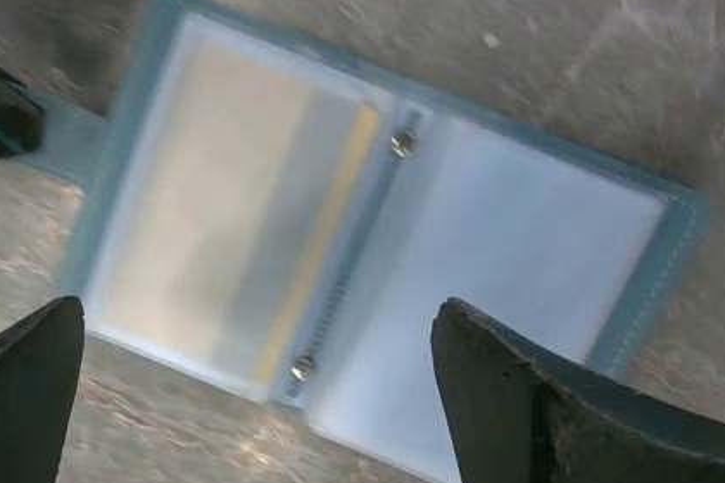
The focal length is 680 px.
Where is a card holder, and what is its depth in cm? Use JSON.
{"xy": [292, 199], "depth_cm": 19.6}
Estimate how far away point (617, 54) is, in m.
0.177
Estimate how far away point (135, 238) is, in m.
0.206
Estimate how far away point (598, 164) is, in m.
0.183
